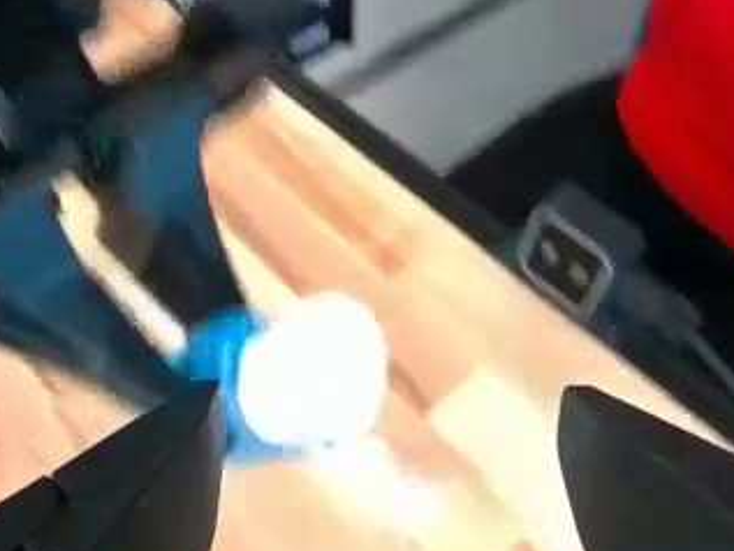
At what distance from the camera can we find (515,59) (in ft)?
6.915

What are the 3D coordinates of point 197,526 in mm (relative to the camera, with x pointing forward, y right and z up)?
(88, -20, -30)

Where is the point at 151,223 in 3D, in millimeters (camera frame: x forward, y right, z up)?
(193, -56, 13)

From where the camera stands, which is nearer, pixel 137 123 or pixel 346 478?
pixel 137 123

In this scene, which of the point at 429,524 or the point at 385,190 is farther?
the point at 385,190

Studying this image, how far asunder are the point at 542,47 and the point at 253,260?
1902 mm

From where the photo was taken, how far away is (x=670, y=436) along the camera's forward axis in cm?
8.8

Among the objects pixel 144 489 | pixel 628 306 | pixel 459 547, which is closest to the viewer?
pixel 144 489

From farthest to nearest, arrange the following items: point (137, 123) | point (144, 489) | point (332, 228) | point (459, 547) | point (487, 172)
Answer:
1. point (487, 172)
2. point (332, 228)
3. point (459, 547)
4. point (137, 123)
5. point (144, 489)

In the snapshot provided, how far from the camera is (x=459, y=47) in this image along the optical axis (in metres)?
2.140

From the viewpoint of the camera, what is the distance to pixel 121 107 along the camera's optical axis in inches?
7.20

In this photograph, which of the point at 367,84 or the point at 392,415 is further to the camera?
the point at 367,84

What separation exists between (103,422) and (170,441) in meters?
0.306

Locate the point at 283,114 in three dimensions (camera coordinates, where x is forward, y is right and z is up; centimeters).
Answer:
(50.2, -5.6, 10.7)

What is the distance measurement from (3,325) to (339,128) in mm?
353

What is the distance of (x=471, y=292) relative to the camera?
417 mm

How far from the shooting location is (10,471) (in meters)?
0.348

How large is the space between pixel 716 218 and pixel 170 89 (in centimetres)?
61.6

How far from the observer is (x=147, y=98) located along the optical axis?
0.187 metres

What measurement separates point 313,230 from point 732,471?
0.373 metres

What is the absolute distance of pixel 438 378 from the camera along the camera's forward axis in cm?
38.5

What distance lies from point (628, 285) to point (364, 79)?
5.800ft

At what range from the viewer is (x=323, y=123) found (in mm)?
496
